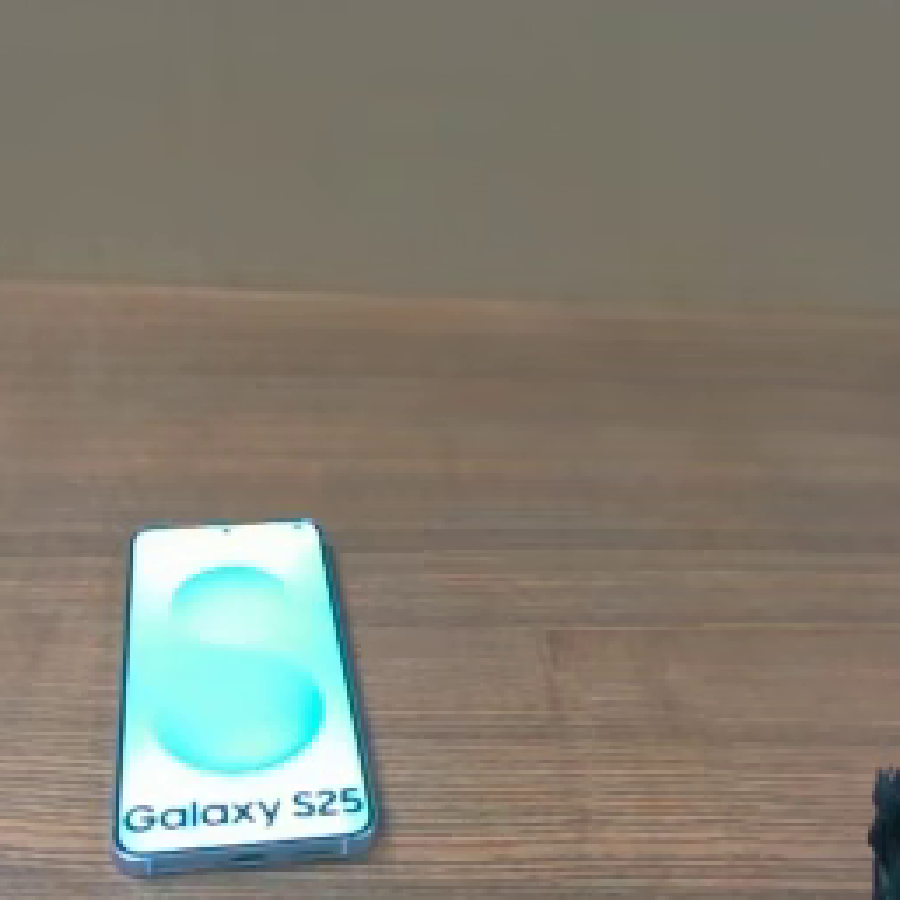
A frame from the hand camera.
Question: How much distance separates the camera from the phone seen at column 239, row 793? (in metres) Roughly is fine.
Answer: That's 0.31 metres.

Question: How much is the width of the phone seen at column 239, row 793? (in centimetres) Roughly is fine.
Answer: My estimate is 7 centimetres.

